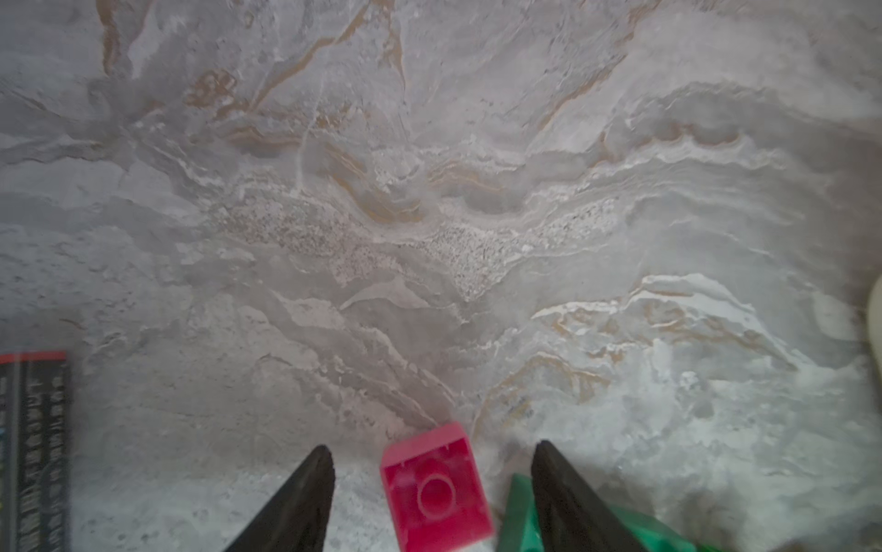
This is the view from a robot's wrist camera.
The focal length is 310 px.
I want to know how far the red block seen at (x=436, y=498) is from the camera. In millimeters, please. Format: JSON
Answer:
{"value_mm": 106}
